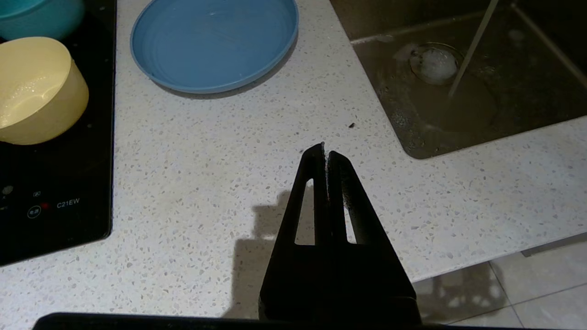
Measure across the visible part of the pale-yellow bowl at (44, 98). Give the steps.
Physical size ≈ 11.2 cm
Endpoints: (44, 37), (44, 141)
Size in pixels = 141 - 37 = 104 px
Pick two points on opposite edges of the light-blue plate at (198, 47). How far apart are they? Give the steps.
Physical size ≈ 19.1 cm
Endpoints: (130, 47), (292, 47)
Size in pixels = 292 - 130 = 162 px
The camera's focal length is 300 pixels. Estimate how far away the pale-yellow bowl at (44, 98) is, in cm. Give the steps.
Distance = focal length × physical size / size in pixels = 300 × 11.2 / 104 = 32.3 cm
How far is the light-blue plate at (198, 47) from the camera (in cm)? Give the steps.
Distance = focal length × physical size / size in pixels = 300 × 19.1 / 162 = 35.4 cm
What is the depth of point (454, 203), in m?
0.268
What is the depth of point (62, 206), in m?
0.282
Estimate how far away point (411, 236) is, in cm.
25.8
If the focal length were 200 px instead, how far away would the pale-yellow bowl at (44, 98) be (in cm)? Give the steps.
Distance = focal length × physical size / size in pixels = 200 × 11.2 / 104 = 21.5 cm
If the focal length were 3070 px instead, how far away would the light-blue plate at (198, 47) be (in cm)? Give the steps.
Distance = focal length × physical size / size in pixels = 3070 × 19.1 / 162 = 362.0 cm
